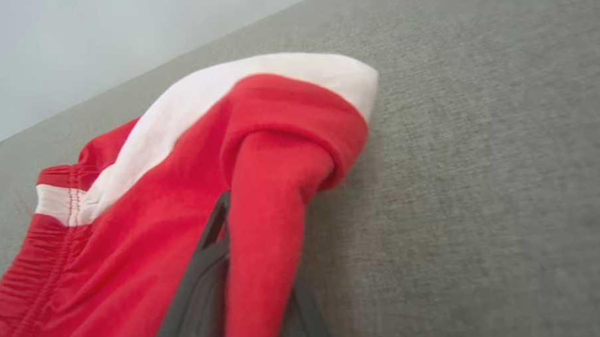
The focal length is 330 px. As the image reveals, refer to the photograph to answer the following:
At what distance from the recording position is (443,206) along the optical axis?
0.115m

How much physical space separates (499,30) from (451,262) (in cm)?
11.4

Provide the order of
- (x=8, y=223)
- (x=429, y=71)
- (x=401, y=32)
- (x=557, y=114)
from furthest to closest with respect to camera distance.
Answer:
1. (x=8, y=223)
2. (x=401, y=32)
3. (x=429, y=71)
4. (x=557, y=114)

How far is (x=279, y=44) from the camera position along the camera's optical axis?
0.788ft

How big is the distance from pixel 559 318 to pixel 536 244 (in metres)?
0.020

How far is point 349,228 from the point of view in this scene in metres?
0.121

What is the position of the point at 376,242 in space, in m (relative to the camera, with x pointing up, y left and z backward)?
(-0.025, -0.026, -0.114)

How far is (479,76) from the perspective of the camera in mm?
146

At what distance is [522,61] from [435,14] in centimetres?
6.3

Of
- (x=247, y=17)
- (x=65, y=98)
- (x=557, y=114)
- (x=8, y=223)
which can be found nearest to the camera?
(x=557, y=114)

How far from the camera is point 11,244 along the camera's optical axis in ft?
0.643

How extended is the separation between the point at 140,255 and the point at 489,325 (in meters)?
0.122

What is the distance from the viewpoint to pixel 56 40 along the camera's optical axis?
0.458 meters

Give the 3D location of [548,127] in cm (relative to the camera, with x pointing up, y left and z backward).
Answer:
(1.3, -8.2, -12.0)

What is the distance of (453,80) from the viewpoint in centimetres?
15.0

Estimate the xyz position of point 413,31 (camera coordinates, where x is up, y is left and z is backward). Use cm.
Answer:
(7.2, -5.8, -18.6)

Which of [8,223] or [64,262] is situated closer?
[64,262]

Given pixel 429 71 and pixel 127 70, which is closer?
pixel 429 71

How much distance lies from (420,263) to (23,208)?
0.275 metres

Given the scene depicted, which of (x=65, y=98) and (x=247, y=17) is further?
(x=65, y=98)

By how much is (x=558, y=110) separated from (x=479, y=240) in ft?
0.185

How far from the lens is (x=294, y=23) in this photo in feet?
0.856

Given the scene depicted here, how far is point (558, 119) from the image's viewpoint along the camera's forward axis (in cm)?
12.1
